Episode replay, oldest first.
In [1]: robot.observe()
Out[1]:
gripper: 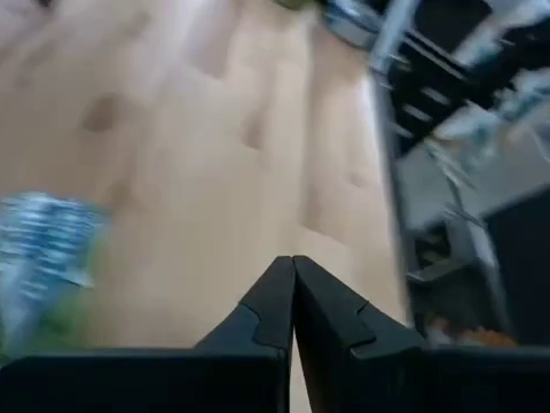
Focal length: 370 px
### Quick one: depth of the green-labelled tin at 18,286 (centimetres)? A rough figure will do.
9

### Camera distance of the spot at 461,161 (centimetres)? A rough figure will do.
269

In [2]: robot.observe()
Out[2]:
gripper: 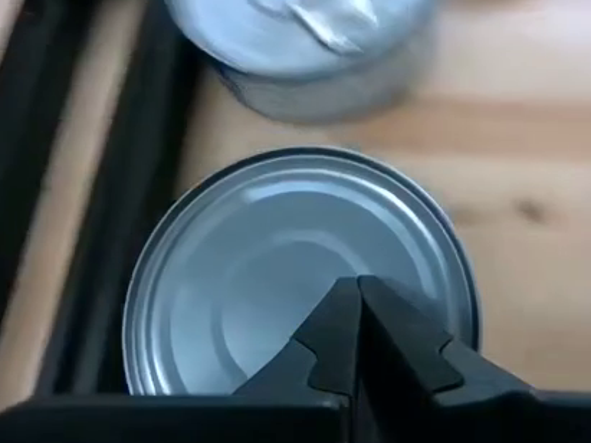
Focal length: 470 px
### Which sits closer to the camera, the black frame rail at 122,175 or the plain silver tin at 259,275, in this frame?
plain silver tin

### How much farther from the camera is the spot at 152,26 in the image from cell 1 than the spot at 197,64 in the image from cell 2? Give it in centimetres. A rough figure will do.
15

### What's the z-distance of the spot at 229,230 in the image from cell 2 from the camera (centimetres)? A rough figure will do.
12

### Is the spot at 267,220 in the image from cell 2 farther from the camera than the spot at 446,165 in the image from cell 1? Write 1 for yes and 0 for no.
0

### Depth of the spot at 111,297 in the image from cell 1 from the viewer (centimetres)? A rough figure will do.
18

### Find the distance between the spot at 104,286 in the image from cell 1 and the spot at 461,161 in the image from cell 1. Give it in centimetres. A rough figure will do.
290

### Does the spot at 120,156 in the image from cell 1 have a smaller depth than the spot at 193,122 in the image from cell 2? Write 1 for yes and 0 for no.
0

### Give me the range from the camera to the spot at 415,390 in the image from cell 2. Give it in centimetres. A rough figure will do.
6

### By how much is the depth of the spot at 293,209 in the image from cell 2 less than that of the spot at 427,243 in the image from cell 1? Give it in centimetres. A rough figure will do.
17

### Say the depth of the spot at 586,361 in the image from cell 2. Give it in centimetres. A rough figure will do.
11

